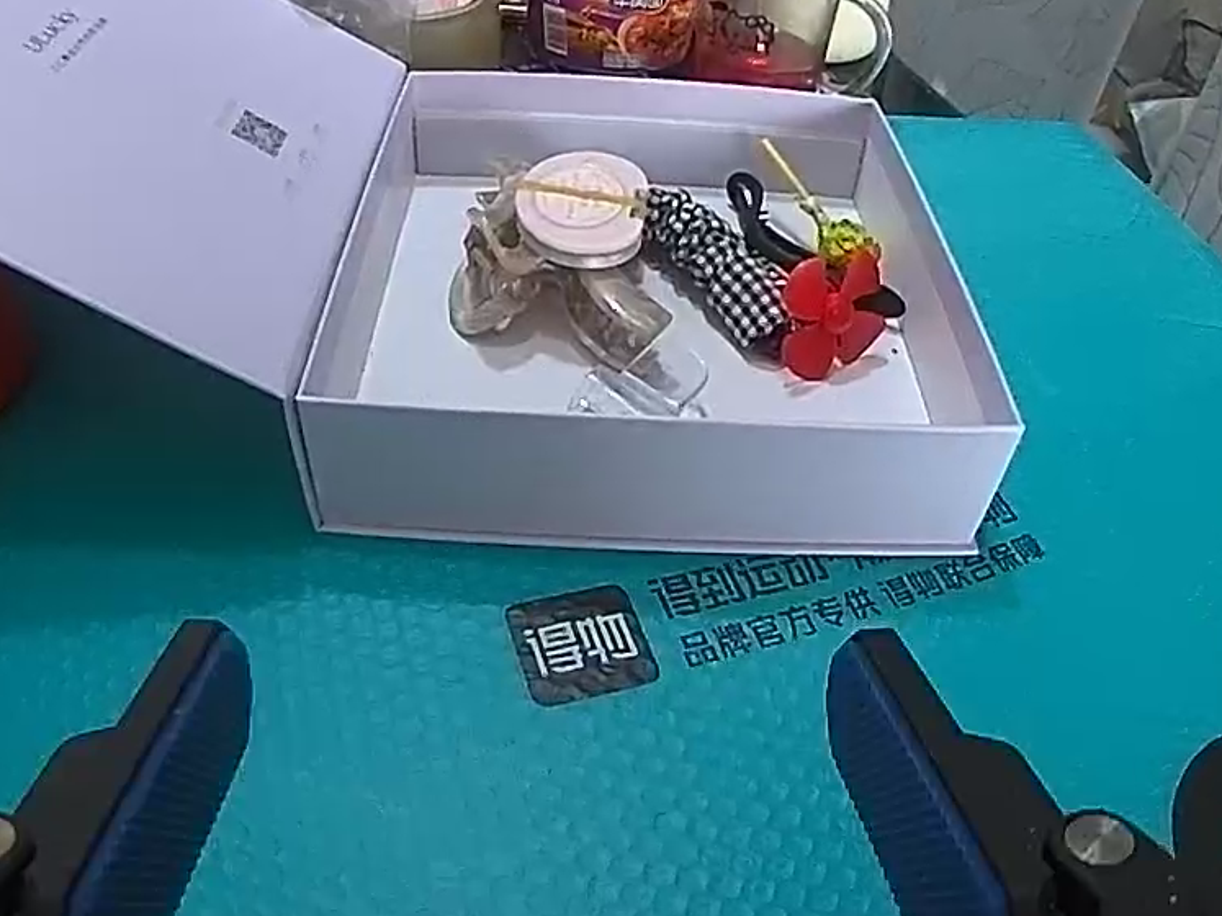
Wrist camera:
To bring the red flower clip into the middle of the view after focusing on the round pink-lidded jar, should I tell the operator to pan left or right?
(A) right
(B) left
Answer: A
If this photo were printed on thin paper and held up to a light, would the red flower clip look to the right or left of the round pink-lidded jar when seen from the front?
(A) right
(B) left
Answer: A
